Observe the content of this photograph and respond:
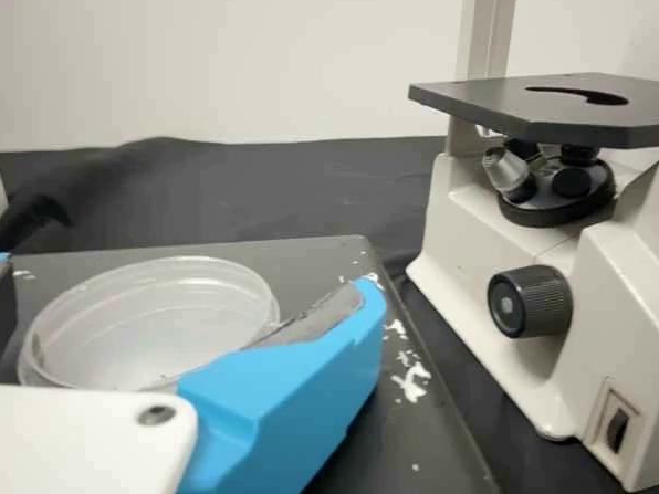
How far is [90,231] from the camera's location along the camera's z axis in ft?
1.934

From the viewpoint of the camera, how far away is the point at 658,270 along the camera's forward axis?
250mm

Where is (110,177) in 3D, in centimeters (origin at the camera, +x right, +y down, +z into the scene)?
(-32.5, -10.3, 71.9)

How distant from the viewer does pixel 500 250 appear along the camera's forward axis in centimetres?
34.4

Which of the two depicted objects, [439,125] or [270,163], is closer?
[270,163]

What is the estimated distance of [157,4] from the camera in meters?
0.918

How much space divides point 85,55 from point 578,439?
3.407 ft

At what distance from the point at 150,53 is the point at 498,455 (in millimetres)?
952

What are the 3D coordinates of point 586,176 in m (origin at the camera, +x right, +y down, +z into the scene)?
(0.169, -0.047, 0.318)

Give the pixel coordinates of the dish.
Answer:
[146, 317]

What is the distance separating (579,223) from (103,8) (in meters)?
0.952

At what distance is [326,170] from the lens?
2.648 feet

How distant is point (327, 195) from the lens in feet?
2.292

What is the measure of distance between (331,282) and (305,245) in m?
0.044

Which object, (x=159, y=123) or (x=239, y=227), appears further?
(x=159, y=123)

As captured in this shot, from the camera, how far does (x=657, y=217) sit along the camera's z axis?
0.251 meters

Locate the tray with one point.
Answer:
(312,262)

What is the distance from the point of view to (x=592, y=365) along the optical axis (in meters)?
0.276
